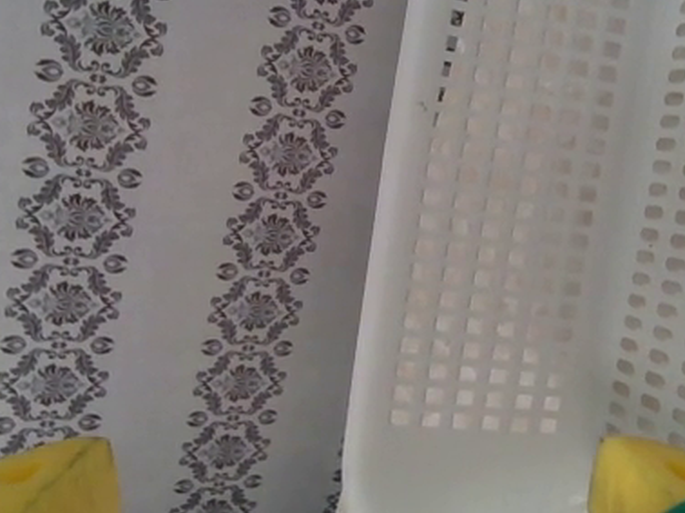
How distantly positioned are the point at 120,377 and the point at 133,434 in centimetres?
4.8

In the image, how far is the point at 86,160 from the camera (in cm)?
44.0

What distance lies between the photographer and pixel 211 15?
1.432ft

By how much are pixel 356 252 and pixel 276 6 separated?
192 millimetres

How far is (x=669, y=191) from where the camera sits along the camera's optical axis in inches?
11.37

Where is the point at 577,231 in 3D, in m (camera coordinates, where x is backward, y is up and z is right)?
(-0.314, 0.011, 0.104)

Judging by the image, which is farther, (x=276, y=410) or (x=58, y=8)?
(x=276, y=410)

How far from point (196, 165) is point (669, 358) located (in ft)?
1.013

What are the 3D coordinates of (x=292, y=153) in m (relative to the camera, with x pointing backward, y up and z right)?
(-0.494, 0.072, -0.035)

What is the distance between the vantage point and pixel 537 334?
1.043 ft

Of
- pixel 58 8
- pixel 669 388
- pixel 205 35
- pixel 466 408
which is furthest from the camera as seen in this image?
pixel 205 35

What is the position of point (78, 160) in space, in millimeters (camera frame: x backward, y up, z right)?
(-438, 60, -163)

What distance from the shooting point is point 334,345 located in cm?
57.0

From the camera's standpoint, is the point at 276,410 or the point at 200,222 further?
the point at 276,410

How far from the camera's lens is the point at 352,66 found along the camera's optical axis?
0.488 m

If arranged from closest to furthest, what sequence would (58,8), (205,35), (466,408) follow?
1. (466,408)
2. (58,8)
3. (205,35)

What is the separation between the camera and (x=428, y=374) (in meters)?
0.311

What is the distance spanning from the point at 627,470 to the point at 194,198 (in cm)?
42.1

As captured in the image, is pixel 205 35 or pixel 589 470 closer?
pixel 589 470

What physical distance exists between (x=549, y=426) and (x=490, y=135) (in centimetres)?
13.5

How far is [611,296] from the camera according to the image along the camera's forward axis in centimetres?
31.3

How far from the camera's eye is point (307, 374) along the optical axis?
0.569 m

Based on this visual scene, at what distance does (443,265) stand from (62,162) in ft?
0.845
